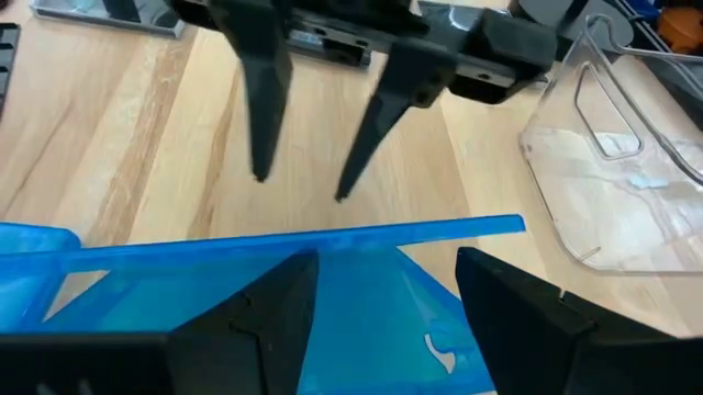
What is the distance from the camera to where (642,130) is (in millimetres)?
204

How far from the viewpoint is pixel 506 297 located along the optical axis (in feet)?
0.257

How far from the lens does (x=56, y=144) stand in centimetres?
24.9

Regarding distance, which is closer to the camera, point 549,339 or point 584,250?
point 549,339

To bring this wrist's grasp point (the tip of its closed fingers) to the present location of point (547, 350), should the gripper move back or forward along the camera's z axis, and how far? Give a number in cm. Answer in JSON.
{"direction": "back", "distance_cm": 4.4}

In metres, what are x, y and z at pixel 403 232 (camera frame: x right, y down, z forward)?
(0.017, 0.011, 0.123)

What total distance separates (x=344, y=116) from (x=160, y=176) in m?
0.152

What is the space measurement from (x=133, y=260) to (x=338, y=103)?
0.224m

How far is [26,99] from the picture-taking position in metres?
0.267

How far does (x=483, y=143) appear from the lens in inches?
12.64

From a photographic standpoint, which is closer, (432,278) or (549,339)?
(549,339)

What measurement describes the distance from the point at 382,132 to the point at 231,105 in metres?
0.184

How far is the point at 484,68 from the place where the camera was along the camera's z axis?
0.516 ft

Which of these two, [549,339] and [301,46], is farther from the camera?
[301,46]

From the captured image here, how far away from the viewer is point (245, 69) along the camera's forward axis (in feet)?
0.513

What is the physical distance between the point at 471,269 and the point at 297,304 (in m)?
0.047

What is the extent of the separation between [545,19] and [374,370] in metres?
0.441

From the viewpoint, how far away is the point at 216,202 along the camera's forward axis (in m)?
0.245

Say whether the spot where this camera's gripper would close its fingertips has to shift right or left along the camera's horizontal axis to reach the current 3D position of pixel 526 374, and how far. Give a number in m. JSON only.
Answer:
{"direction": "right", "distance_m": 0.025}

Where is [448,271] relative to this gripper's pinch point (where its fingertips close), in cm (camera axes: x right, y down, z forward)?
(5.5, 3.0, 13.4)

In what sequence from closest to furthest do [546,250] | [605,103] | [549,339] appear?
[549,339] → [605,103] → [546,250]

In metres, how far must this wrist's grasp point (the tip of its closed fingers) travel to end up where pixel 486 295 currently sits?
0.031

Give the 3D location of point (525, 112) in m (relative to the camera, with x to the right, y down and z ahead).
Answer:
(0.173, -0.088, 0.355)

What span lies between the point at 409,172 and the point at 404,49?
0.148 meters

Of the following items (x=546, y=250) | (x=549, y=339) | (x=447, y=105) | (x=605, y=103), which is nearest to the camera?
(x=549, y=339)

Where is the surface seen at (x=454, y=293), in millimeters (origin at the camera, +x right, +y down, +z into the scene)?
(67, 61, 234)

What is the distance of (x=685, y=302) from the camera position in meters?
0.261
